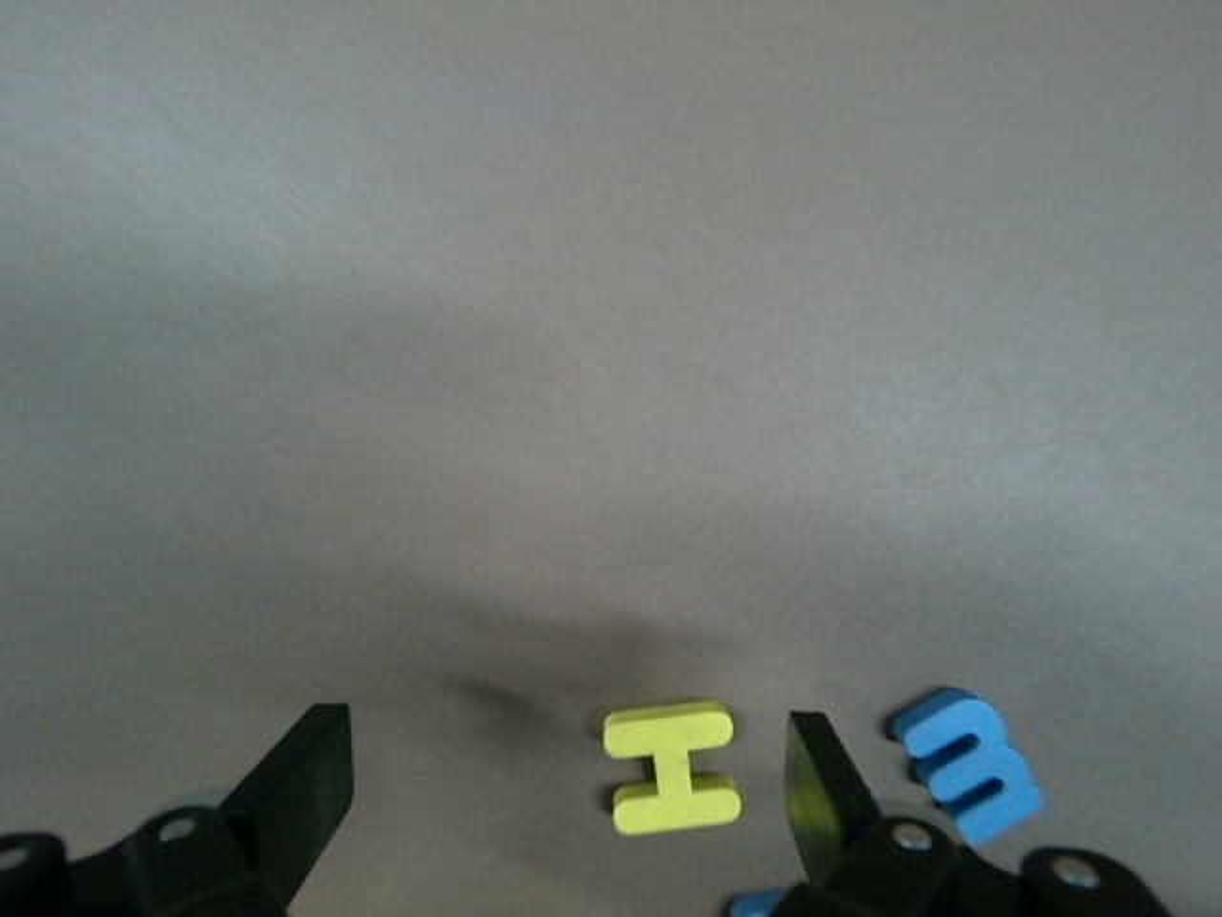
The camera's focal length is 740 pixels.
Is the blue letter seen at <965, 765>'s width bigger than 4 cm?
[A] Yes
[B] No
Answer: B
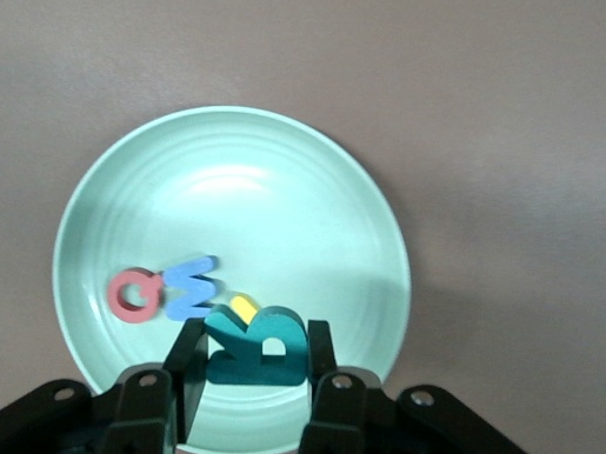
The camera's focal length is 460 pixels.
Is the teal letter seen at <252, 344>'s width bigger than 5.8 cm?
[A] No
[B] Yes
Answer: A
